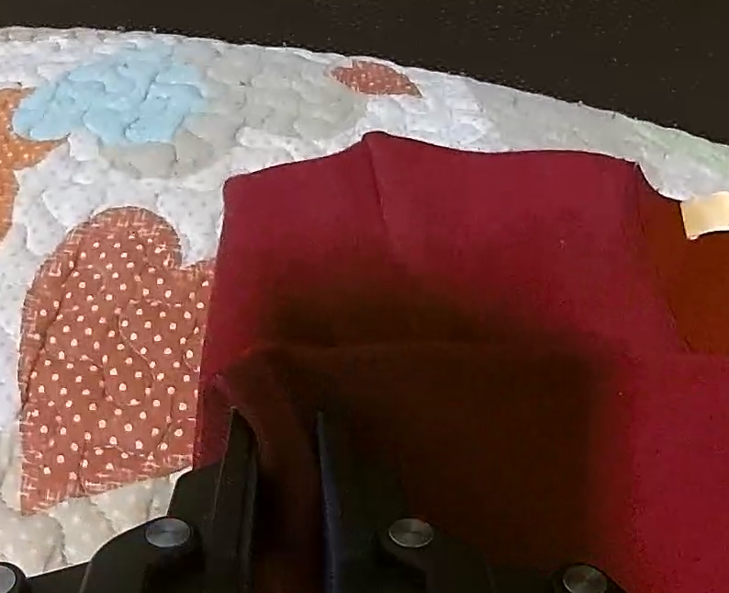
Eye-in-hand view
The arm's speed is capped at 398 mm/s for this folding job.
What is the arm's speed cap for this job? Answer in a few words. 398 mm/s
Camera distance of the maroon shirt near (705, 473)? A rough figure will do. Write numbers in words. Fourteen centimetres
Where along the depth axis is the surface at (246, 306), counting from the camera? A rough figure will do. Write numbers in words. Fourteen centimetres
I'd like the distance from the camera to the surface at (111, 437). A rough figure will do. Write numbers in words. Fourteen centimetres
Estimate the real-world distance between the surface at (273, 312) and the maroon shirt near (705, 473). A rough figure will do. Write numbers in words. Thirteen centimetres
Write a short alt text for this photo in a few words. Gripper over red cloth on patterned quilt
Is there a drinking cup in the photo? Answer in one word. No
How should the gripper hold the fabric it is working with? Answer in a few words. Pinch a fold gently
